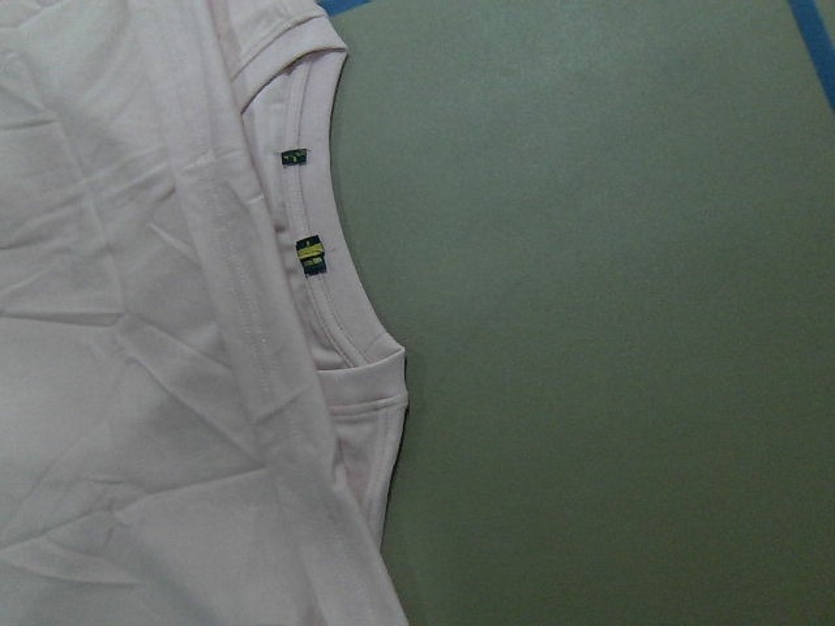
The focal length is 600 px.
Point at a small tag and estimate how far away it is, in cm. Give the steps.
Location: (308, 248)
Endpoints: (307, 238), (316, 272)
Size in pixels = sqrt((316 - 307)^2 + (272 - 238)^2) = 35 px
Real size: about 1.7 cm
Distance from the camera = focal length * real size / size in pixels = 600 * 1.7 / 35 = 29.1 cm
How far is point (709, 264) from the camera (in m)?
0.250
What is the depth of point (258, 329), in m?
0.277
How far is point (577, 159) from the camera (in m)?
0.266
